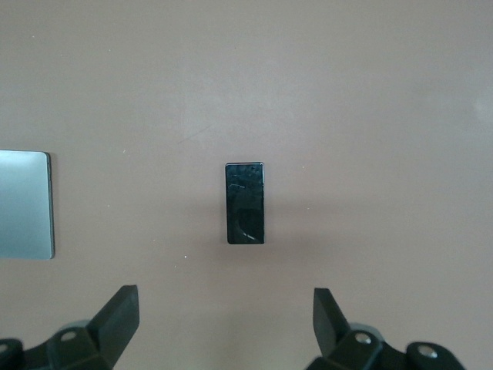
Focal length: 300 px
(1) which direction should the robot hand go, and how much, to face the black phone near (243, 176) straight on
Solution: right by 1 cm; up by 3 cm
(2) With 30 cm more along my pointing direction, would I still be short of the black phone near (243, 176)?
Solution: yep
